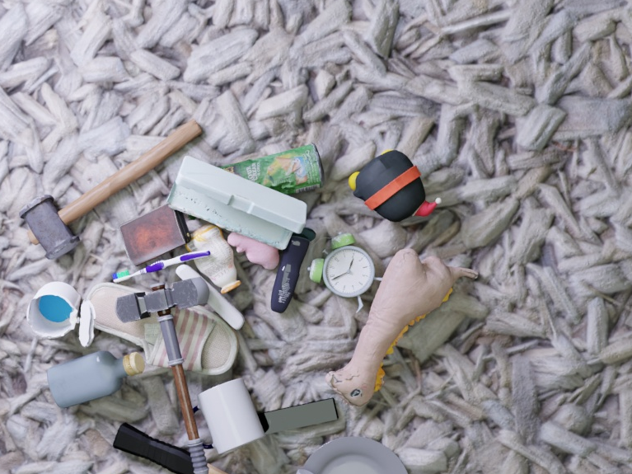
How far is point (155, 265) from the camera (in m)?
1.188
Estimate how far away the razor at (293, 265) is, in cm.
118.9
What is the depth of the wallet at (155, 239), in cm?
119.1
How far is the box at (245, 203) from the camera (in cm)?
112.3
